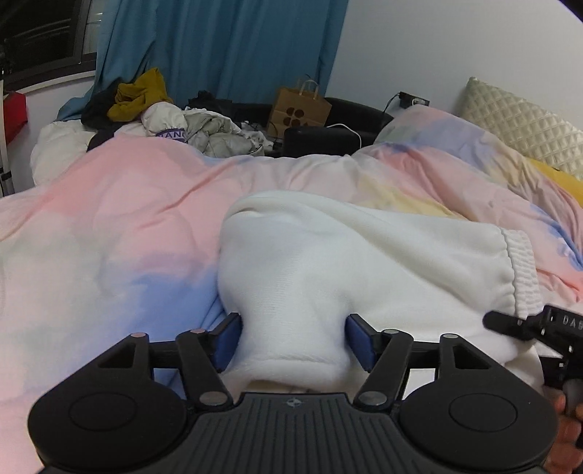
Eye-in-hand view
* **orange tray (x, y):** No orange tray in view
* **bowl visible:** No
